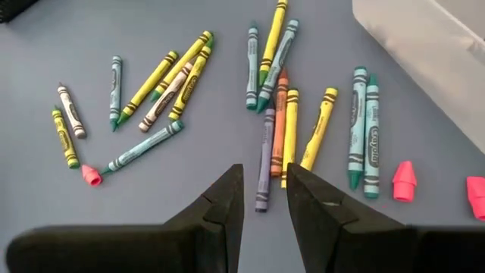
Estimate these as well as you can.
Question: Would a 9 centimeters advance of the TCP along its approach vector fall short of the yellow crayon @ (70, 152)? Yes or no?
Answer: yes

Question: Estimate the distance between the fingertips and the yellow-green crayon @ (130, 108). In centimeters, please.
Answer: Distance is 18.5 centimeters.

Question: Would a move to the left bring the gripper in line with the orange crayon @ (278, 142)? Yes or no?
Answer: no

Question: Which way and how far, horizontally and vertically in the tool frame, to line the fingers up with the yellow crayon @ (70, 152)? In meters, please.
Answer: The gripper should go 0.184 meters left and 0.048 meters down.

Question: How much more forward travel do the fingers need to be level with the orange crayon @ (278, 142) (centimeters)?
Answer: Something like 7.7 centimeters.

